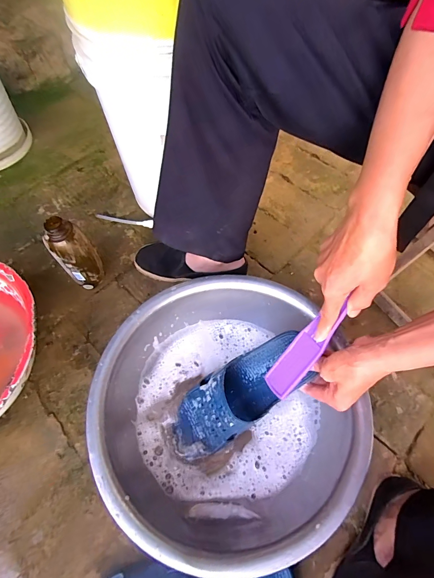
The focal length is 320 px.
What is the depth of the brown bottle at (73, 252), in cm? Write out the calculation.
Edges: (46, 219), (100, 282)
Actual size ≈ 15.4 cm
Size in the image = sqrt((100 - 46)^2 + (282 - 219)^2) = 83 px
Distance from the camera = focal length * actual size / size in the image = 320 * 15.4 / 83 = 59.4 cm
